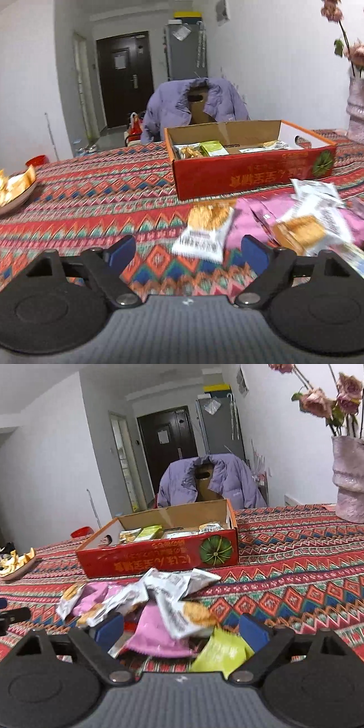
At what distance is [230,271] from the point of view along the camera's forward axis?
0.674ft

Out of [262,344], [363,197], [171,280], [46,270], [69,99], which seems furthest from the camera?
[69,99]

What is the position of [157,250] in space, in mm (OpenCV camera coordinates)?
(-30, 83, 243)

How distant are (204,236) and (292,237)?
0.097m

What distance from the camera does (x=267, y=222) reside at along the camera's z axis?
244 mm

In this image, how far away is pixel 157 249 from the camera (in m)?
0.245

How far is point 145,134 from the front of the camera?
1.280 meters

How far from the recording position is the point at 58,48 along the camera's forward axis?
76.42 inches

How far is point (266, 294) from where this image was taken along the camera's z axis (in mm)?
60

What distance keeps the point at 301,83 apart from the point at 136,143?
117.1cm

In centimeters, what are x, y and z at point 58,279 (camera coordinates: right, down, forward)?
(-4.7, 3.6, 6.3)

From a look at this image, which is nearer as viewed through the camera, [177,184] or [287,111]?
[177,184]

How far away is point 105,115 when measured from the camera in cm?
434.6

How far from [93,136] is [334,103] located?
12.628ft

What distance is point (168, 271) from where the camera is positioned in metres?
0.214

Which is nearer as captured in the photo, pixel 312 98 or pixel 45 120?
pixel 312 98

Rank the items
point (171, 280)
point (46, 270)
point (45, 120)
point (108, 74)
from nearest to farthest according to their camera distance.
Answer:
point (46, 270)
point (171, 280)
point (45, 120)
point (108, 74)

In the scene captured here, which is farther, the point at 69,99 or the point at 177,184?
the point at 69,99

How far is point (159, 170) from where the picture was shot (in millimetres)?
449

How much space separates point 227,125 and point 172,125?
697 mm

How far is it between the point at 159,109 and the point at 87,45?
11.226ft

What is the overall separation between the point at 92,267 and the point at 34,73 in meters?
2.925

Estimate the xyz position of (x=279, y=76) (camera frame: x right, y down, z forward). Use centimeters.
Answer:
(64.6, -71.0, 116.1)
